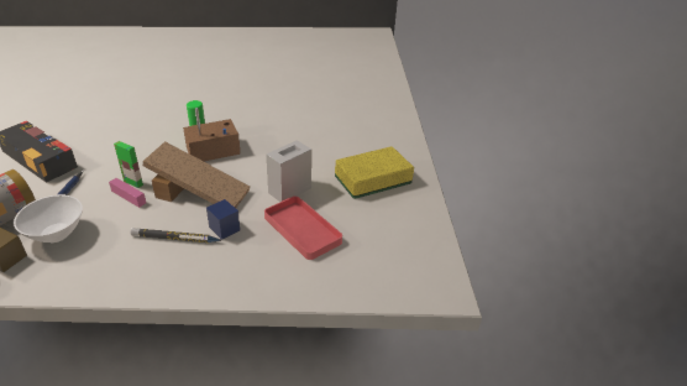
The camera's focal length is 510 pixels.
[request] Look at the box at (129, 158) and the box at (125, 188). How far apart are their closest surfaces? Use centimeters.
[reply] 1.5
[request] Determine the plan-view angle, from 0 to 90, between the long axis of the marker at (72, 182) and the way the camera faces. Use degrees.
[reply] 5
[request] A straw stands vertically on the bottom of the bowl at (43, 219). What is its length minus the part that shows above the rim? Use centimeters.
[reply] 3.5
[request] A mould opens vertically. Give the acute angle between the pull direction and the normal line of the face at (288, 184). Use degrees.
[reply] 90
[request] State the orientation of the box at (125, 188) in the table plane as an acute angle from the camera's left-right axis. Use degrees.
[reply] 34
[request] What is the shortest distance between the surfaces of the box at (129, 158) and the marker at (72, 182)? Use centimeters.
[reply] 7.5
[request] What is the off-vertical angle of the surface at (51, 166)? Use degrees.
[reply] 1
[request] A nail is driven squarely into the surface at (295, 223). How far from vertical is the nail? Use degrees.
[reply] 0
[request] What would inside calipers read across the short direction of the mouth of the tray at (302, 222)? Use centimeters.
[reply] 6.1
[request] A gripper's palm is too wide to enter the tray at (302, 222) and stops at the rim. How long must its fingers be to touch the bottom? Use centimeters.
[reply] 1.2
